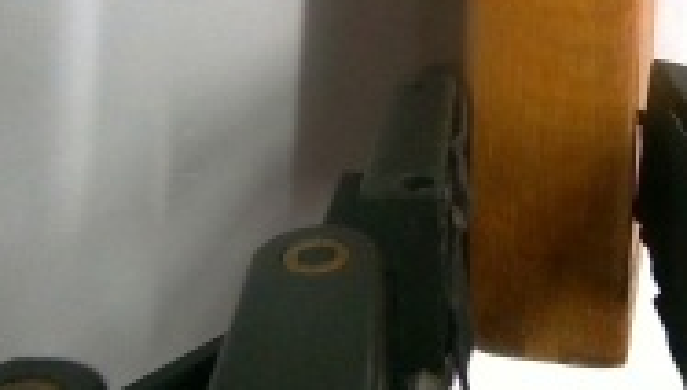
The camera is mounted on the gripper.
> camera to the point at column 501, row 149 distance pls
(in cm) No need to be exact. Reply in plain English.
Relative to the camera, the point at column 501, row 149 sits at a depth of 9cm.
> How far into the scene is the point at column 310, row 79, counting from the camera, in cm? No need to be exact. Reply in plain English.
The point at column 310, row 79 sits 13cm from the camera.
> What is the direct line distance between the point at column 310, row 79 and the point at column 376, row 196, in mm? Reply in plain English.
The distance separating the point at column 310, row 79 and the point at column 376, row 196 is roughly 54mm.
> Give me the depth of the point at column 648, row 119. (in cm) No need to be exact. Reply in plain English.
In this image, the depth of the point at column 648, row 119 is roughly 10cm.
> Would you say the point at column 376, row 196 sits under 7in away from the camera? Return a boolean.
True
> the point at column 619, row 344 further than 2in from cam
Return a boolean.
True
